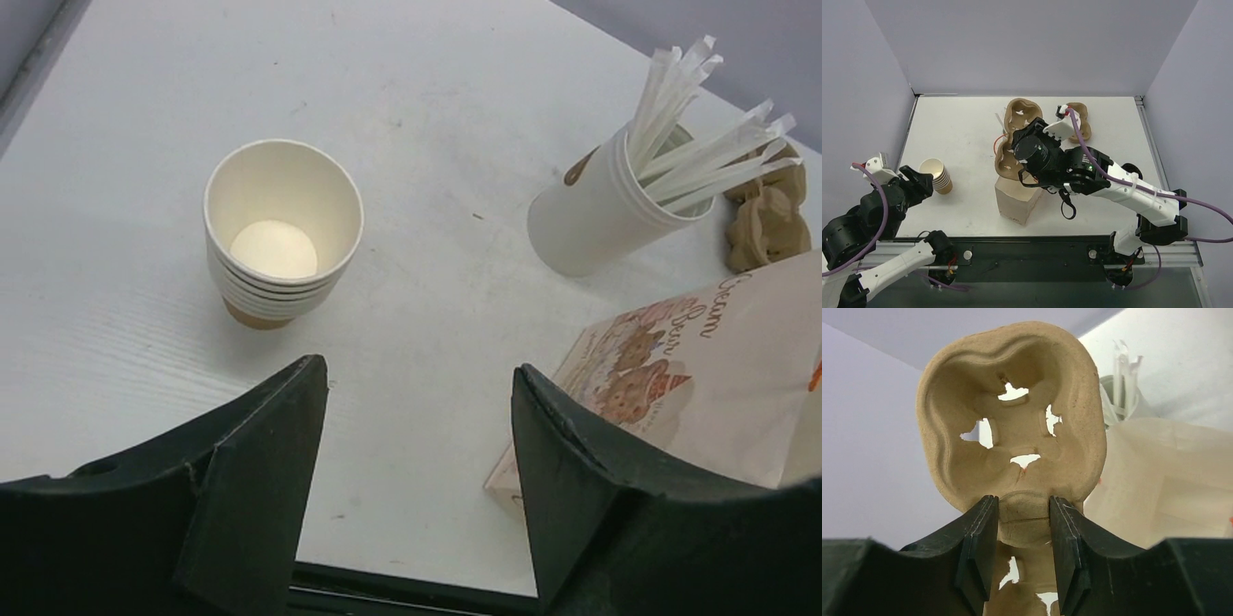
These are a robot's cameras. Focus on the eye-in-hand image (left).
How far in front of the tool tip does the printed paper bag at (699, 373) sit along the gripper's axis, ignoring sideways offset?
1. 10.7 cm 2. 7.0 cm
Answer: 1.
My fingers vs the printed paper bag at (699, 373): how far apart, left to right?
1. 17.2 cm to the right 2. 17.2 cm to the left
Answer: 1.
